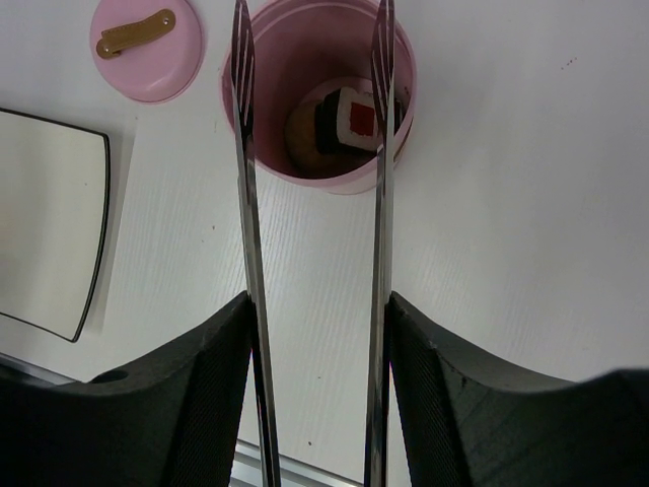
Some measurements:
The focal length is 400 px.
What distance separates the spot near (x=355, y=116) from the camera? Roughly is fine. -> roughly 28 cm
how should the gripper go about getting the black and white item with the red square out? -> Reach in from above, close gently on its sides and lift straight up without hitting the rim.
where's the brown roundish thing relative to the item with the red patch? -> next to it, on its left
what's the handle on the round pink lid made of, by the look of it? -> brown leather or similar strap
